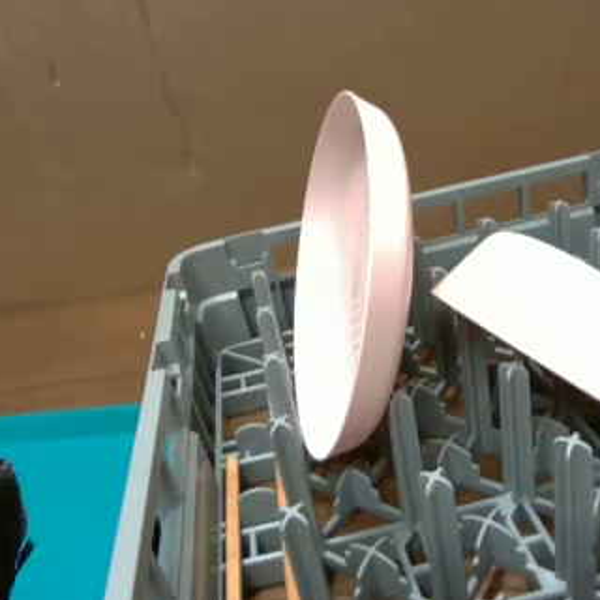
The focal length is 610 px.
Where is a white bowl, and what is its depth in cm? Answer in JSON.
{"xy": [349, 263], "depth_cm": 36.9}
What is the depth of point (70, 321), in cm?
62.2
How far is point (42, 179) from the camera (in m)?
0.604
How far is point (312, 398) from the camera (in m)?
0.330
